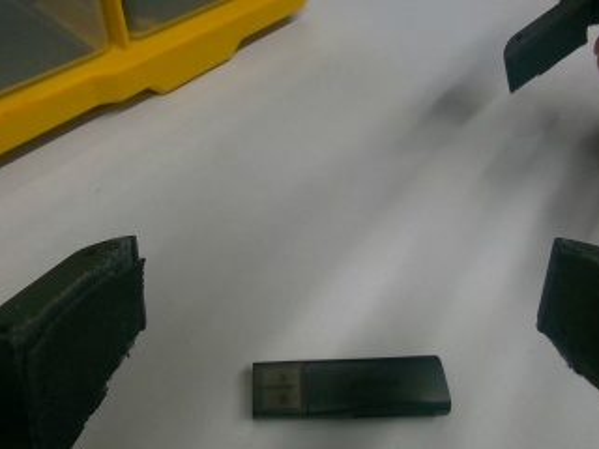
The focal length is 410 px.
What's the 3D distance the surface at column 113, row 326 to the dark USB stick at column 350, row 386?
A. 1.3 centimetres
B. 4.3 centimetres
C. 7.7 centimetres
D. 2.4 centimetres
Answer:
C
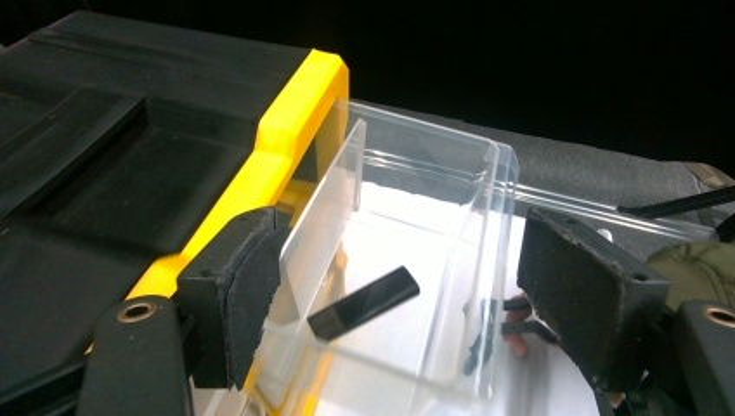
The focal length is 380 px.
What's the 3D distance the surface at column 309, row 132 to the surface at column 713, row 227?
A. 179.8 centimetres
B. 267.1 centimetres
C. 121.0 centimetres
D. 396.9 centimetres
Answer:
A
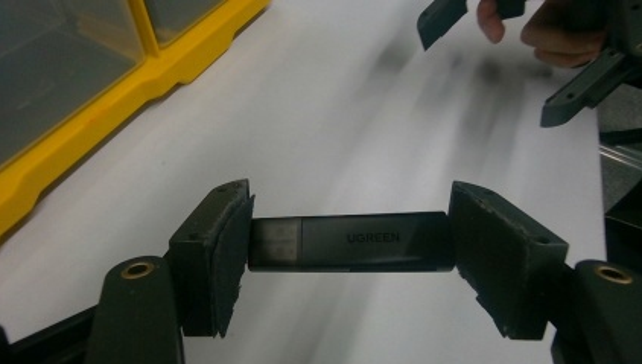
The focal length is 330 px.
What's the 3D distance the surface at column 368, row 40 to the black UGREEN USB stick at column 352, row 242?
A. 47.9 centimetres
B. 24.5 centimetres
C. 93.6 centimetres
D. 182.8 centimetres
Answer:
B
